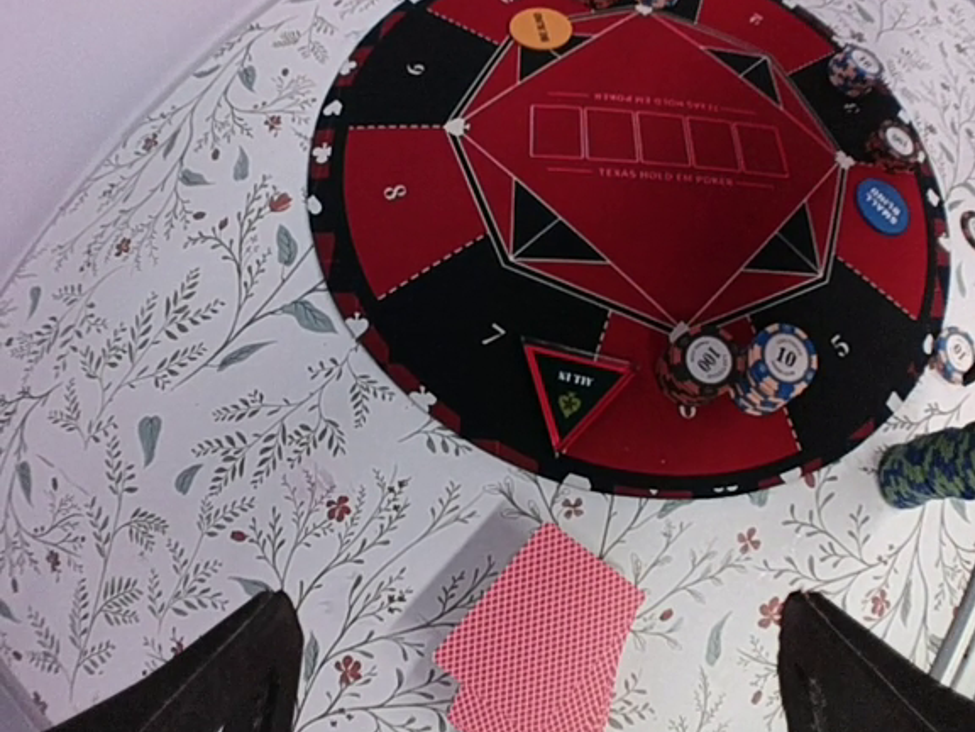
In the gripper's frame, the blue disc seen at (882, 204) sits relative to its pointing line, up or down, at 0.019 meters up.
Reaching the orange disc seen at (539, 29) means the fingers travel 0.000 meters right, 0.130 meters up and 0.405 meters forward.
Relative to the camera, the blue disc seen at (882, 204) sits at a depth of 0.369 meters.
To line the gripper up with the blue disc seen at (882, 204), it needs to move 0.256 meters right.
